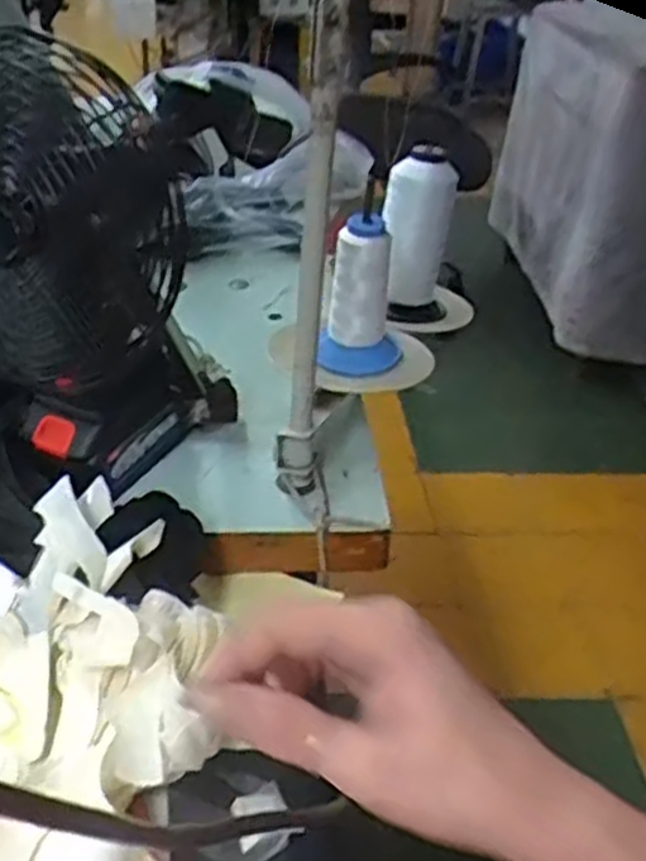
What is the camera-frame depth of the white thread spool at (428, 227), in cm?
78.7
